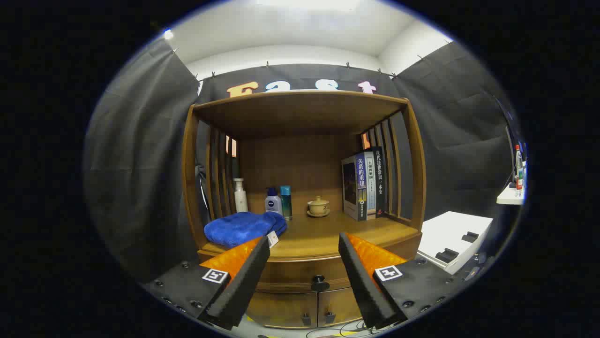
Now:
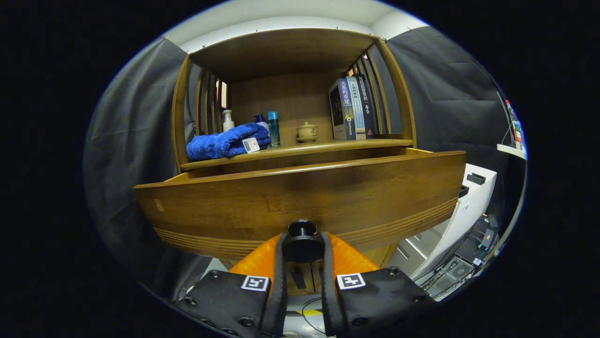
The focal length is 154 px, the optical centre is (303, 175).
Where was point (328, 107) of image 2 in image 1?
[340, 178]
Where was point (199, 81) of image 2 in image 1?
[208, 145]
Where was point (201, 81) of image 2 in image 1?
[210, 144]
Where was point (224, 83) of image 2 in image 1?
[234, 140]
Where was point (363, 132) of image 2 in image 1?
[373, 213]
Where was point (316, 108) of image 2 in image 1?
[328, 175]
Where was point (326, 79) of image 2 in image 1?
[338, 142]
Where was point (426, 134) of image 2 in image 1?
[428, 184]
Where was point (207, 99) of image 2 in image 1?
[217, 168]
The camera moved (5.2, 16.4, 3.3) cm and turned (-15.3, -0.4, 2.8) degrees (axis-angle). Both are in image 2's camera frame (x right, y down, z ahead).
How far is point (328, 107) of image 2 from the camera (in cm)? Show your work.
In image 1: (340, 178)
Lens distortion: too large to triangulate
Depth ≈ 60.6 cm
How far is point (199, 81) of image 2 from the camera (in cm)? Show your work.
In image 1: (208, 145)
Lens distortion: too large to triangulate
Depth ≈ 30.3 cm
